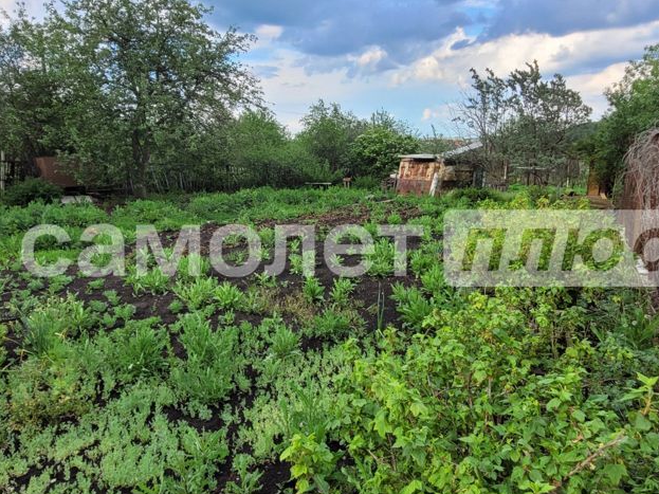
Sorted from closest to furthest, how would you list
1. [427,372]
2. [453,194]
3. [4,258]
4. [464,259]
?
[427,372], [464,259], [4,258], [453,194]

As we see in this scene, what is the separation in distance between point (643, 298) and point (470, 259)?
1.48 meters

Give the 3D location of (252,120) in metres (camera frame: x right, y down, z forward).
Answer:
(-3.37, -5.64, 19.57)

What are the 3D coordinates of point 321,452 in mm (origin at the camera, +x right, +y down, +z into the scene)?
(-26, 745, 1564)

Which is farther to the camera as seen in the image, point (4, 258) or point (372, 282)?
point (4, 258)

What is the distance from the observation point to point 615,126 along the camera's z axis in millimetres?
9581

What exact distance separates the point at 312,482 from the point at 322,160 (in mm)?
16276

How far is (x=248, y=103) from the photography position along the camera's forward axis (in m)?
13.4

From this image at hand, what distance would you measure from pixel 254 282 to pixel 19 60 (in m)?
12.9

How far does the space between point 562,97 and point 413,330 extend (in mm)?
10685

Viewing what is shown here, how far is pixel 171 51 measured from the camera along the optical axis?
12.0m

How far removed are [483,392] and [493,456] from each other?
444 millimetres

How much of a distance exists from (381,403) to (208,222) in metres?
7.34

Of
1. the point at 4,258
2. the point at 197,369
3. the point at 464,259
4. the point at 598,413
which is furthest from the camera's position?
the point at 4,258

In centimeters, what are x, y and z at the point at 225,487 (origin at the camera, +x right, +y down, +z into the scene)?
(-51, 120, 218)

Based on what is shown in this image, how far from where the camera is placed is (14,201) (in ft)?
34.1

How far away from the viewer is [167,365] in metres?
3.21

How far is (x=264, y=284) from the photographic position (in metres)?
4.67

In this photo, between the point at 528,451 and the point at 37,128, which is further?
the point at 37,128

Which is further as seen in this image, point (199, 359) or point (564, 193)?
point (564, 193)

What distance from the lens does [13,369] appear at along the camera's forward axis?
3.04 meters

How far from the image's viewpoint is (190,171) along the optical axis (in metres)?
14.3

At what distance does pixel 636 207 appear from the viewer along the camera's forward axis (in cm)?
434
